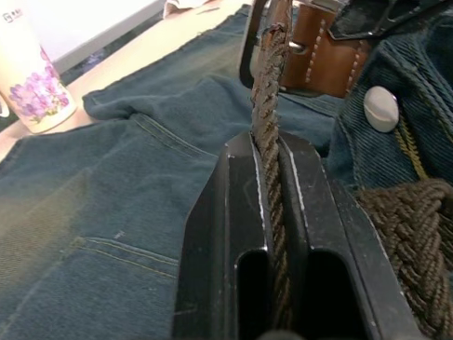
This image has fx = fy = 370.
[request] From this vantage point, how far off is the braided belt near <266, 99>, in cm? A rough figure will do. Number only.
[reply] 9
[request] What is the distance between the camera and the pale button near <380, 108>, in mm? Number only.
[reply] 131
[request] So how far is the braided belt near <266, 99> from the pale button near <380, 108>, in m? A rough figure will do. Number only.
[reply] 0.06
